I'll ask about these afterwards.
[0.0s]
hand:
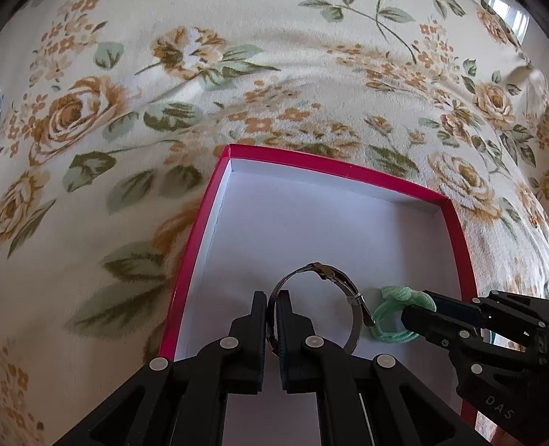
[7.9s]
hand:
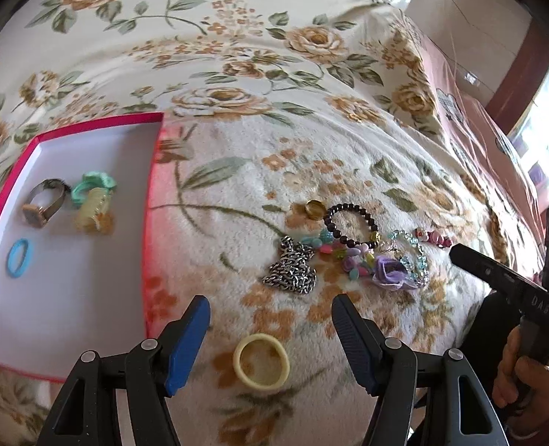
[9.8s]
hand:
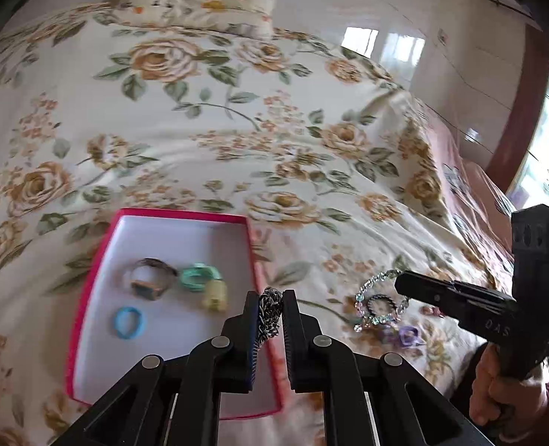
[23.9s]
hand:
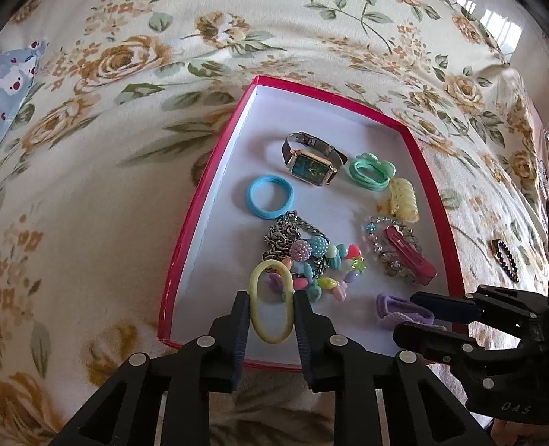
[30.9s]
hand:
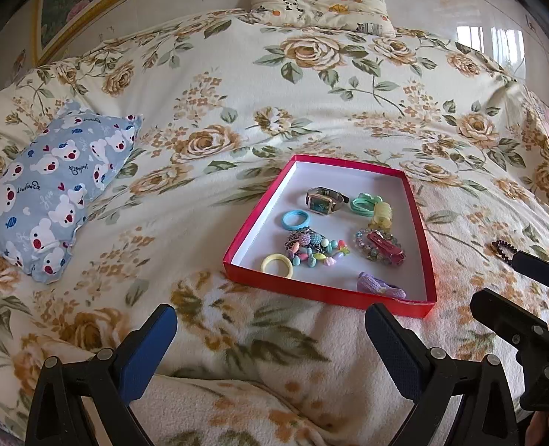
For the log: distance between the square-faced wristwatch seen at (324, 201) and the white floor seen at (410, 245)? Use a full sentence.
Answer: The square-faced wristwatch seen at (324, 201) and the white floor seen at (410, 245) sit about 13.3 centimetres from each other.
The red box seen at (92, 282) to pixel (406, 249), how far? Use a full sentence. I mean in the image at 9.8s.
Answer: The segment joining the red box seen at (92, 282) and pixel (406, 249) has a length of 55.2 centimetres.
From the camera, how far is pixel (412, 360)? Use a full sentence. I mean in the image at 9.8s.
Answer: The scene depth at pixel (412, 360) is 23.2 centimetres.
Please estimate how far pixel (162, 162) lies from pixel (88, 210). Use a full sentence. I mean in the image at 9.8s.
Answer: Pixel (162, 162) and pixel (88, 210) are 20.1 centimetres apart.
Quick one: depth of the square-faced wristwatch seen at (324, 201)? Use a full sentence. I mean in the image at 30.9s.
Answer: The square-faced wristwatch seen at (324, 201) lies at roughly 31.6 centimetres from the camera.
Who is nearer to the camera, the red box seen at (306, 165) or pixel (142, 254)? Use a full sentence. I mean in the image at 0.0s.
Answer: Between the red box seen at (306, 165) and pixel (142, 254), the lens is nearest to pixel (142, 254).
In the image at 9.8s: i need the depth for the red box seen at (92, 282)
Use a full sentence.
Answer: The z-distance from the camera to the red box seen at (92, 282) is 20.9 centimetres.
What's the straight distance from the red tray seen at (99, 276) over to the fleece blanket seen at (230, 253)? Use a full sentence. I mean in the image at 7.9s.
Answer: As the crow flies, the red tray seen at (99, 276) to the fleece blanket seen at (230, 253) is 11.3 centimetres.
